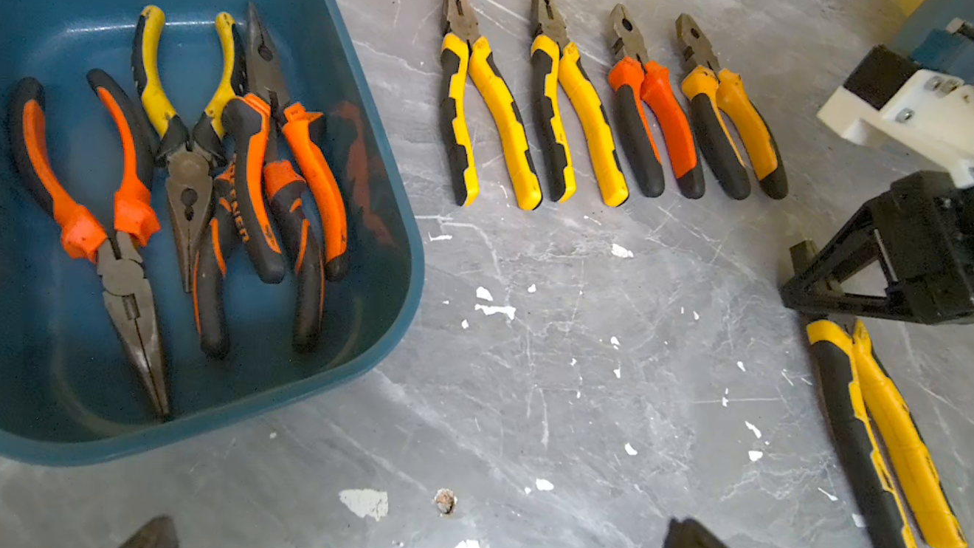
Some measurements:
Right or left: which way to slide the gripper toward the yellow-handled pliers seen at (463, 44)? right
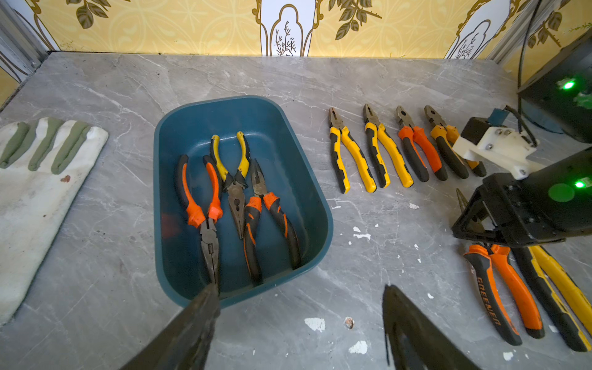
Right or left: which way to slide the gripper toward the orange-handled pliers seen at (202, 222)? left
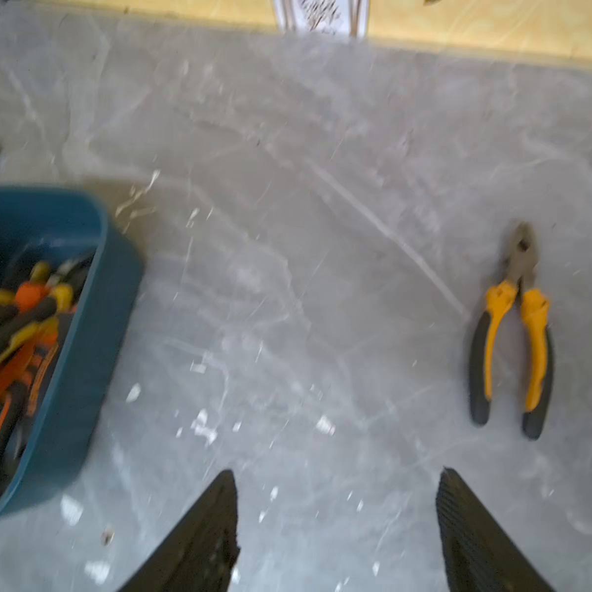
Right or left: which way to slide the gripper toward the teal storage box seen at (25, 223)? left
